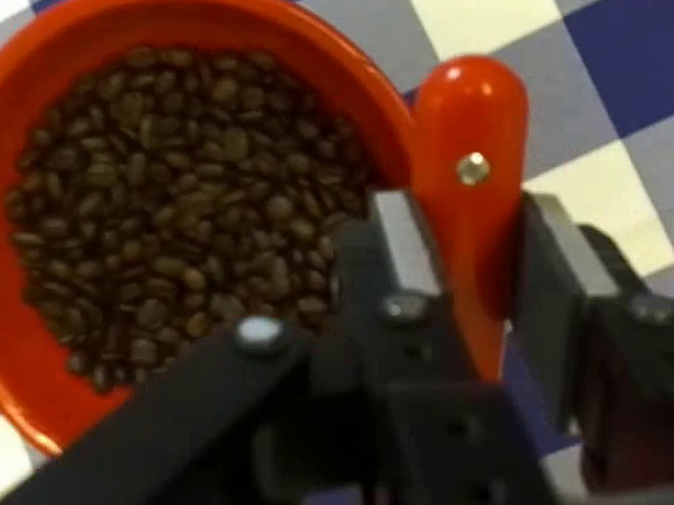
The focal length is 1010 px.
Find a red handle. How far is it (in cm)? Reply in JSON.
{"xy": [471, 106], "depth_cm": 15.8}
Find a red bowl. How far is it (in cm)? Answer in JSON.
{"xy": [207, 14], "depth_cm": 31.8}
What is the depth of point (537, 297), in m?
0.147
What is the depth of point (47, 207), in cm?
34.8
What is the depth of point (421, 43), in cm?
34.3
